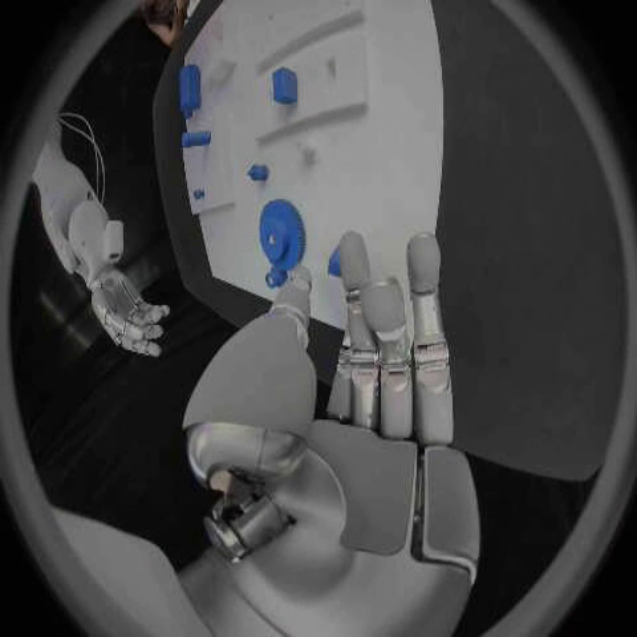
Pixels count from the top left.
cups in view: No.
